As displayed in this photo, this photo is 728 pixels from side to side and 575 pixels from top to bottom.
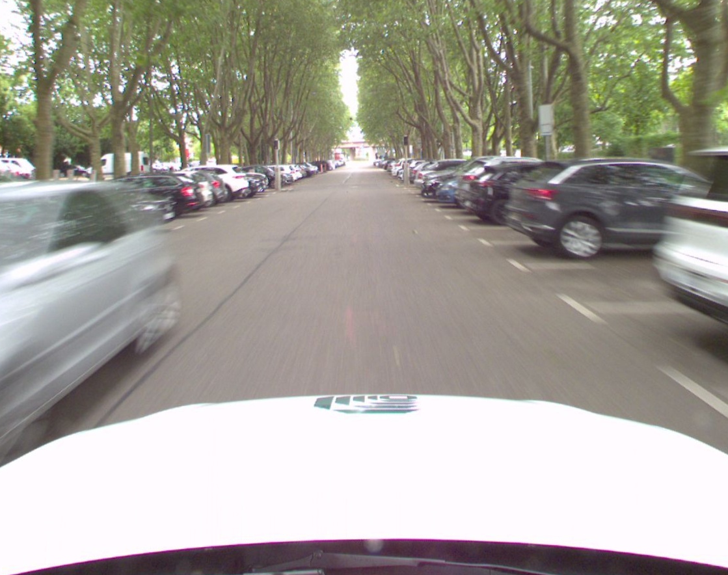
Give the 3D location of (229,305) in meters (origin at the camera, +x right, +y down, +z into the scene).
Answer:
(-1.42, 0.17, 6.85)

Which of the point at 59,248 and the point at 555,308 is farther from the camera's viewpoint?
the point at 555,308

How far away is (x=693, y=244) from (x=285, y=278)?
489 cm

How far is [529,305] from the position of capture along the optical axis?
21.5 ft

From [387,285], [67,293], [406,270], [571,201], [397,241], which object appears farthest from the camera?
[397,241]

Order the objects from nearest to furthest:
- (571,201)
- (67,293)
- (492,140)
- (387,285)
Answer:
(67,293) < (387,285) < (571,201) < (492,140)

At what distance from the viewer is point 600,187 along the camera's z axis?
31.1ft

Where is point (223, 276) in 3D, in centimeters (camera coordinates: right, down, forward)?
(-192, -16, 869)

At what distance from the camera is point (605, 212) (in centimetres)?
942

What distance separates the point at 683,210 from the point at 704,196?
0.26 meters

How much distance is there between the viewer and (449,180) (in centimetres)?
1991

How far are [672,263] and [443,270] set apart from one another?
360 centimetres

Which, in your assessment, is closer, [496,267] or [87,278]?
[87,278]

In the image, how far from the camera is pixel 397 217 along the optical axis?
16291 millimetres

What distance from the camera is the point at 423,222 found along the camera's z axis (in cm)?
1518

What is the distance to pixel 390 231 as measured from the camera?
1332 centimetres

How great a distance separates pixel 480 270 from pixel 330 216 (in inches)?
361

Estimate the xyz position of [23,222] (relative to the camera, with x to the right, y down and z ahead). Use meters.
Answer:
(-2.94, -0.55, 5.41)

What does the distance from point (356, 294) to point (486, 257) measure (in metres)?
3.09

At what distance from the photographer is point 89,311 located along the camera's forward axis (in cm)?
401

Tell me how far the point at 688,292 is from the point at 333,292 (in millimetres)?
3651

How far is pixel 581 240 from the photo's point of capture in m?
9.50
